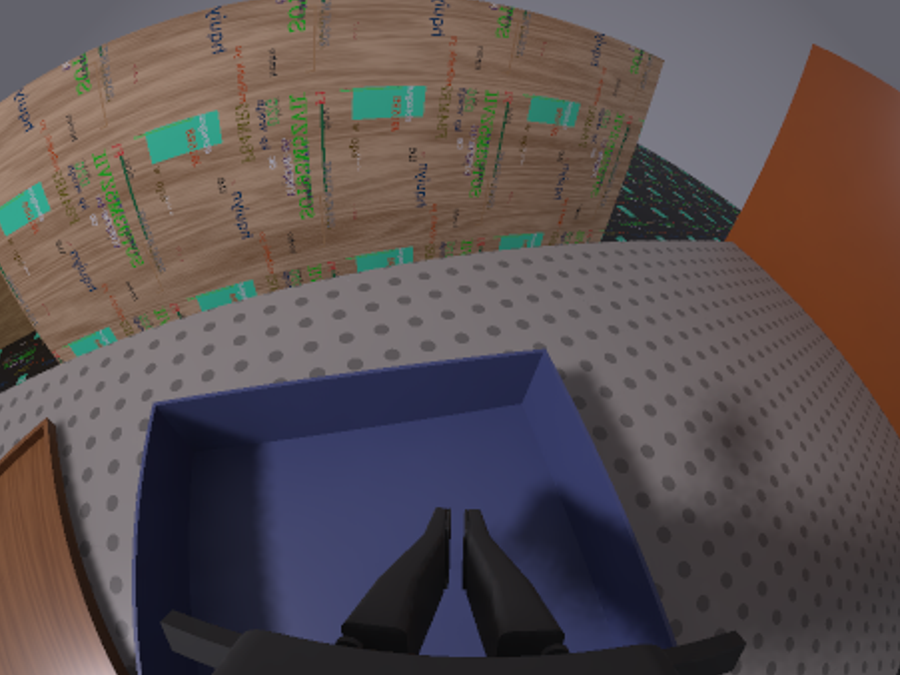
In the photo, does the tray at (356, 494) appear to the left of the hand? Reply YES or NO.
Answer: YES
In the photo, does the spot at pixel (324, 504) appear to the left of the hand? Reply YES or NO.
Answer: YES
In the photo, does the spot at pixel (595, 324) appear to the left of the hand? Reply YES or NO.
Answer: NO
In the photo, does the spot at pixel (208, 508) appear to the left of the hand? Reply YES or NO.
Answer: YES
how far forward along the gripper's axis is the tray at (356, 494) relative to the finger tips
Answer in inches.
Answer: 1.9 in
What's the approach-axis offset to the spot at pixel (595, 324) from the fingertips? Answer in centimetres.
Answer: 16.1 cm
